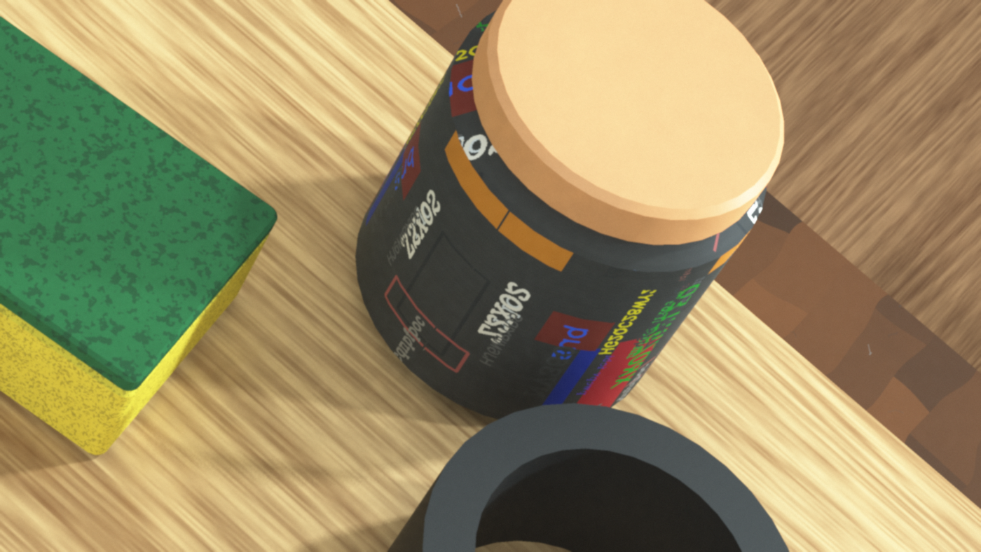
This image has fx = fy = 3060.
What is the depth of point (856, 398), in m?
1.401
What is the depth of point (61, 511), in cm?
76.8
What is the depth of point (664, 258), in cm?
77.5
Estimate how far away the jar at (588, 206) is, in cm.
80.6
